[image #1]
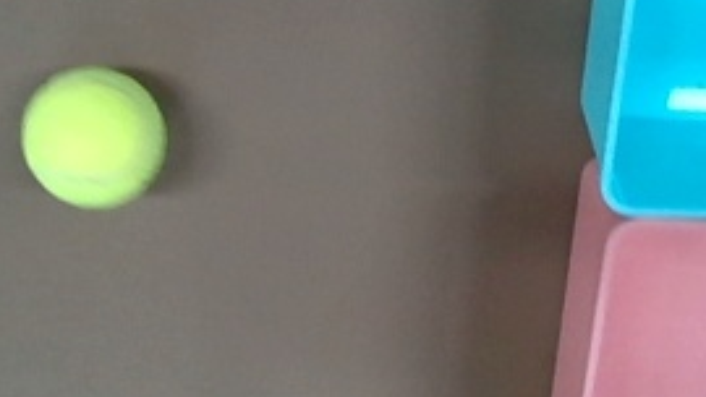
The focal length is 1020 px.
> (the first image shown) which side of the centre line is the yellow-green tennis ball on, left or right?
left
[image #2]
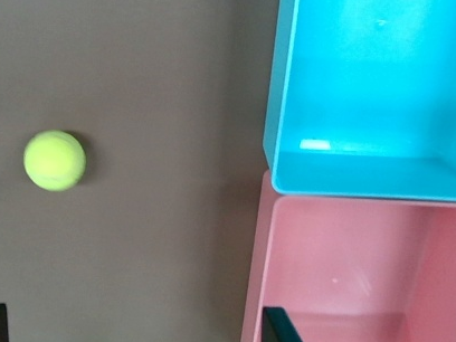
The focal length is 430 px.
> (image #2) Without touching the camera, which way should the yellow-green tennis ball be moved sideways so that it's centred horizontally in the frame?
right
